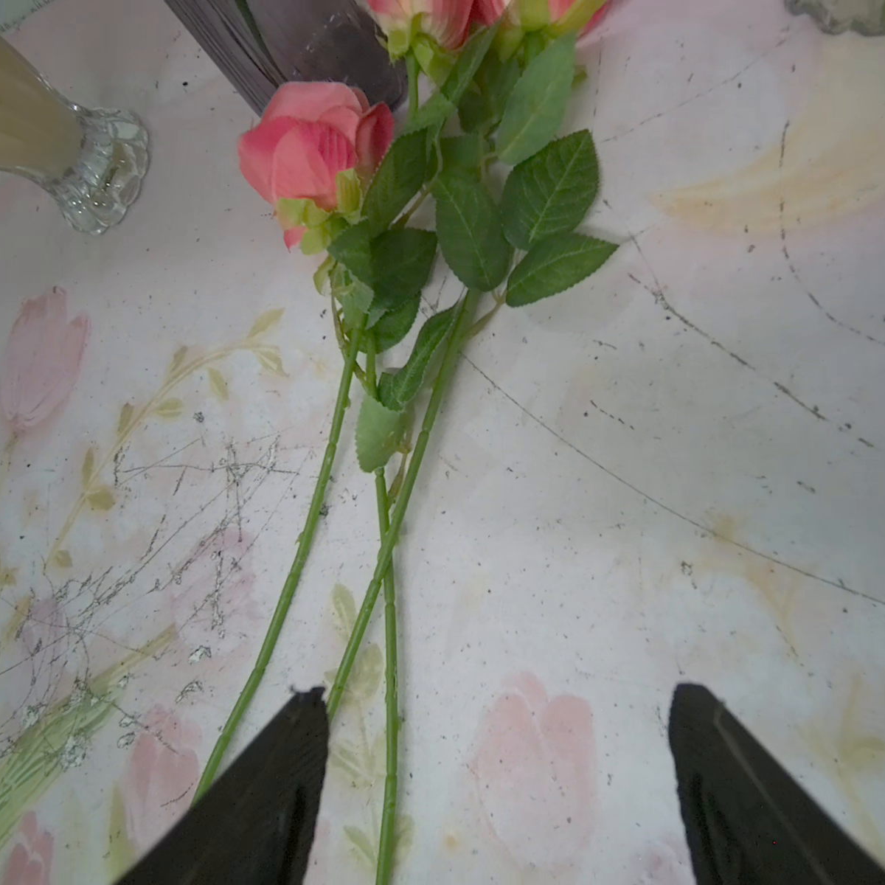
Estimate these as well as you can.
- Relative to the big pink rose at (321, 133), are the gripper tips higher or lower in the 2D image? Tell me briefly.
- In the 2D image, the gripper tips appear lower than the big pink rose at (321, 133).
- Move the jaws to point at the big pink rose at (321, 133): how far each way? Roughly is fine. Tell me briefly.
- 83mm to the left and 101mm up in the gripper's frame.
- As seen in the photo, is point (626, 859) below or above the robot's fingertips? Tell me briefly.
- In the photo, point (626, 859) is below the robot's fingertips.
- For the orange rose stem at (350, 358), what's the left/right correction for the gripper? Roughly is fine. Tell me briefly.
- From here, 72mm to the left.
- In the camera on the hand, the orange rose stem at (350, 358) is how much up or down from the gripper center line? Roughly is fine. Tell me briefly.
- 10mm up.
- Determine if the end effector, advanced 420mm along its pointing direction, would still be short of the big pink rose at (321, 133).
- No.
